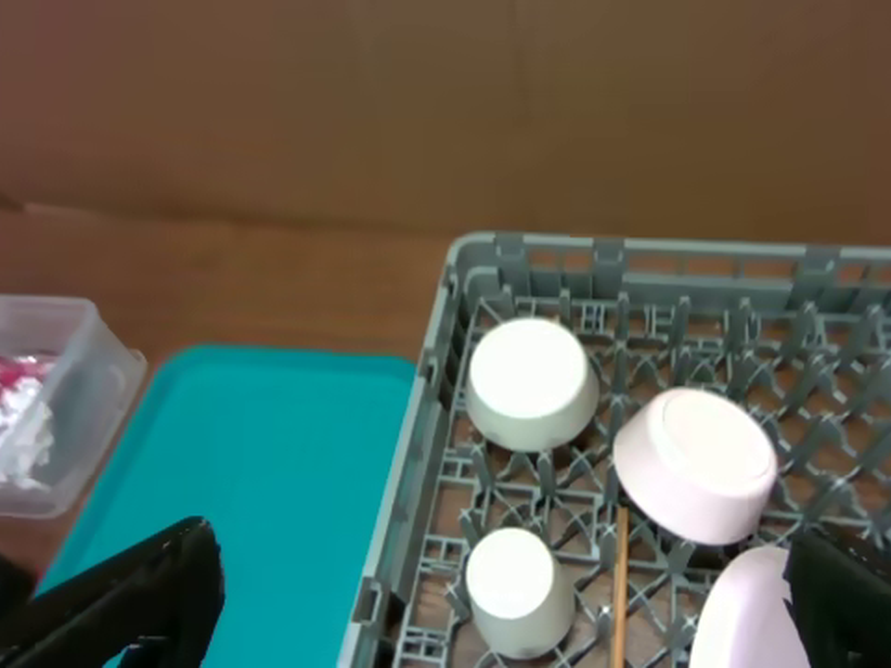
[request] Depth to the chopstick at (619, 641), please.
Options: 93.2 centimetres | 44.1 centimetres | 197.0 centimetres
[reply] 44.1 centimetres
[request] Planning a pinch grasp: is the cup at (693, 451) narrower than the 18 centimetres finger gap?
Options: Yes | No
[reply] Yes
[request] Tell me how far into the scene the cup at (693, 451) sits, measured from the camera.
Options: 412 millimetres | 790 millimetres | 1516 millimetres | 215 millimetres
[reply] 412 millimetres
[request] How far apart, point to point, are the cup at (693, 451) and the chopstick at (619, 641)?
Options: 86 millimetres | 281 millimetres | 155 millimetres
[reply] 155 millimetres
